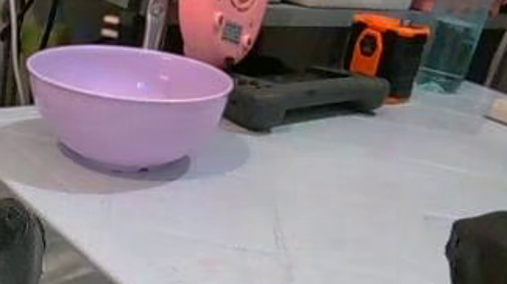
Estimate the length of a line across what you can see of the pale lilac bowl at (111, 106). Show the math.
True size ≈ 12.6 cm
Endpoints: (38, 106), (223, 106)
Size in pixels = 223 − 38 = 185 px
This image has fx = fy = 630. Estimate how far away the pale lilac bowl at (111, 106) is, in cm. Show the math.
Depth = focal length × true size ÷ size in pixels = 630 × 12.6 ÷ 185 = 42.9 cm
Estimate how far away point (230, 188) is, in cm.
45.3
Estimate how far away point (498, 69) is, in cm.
111.3
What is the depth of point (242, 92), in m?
0.559
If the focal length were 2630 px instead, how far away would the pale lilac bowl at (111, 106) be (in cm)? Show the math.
Depth = focal length × true size ÷ size in pixels = 2630 × 12.6 ÷ 185 = 179.1 cm
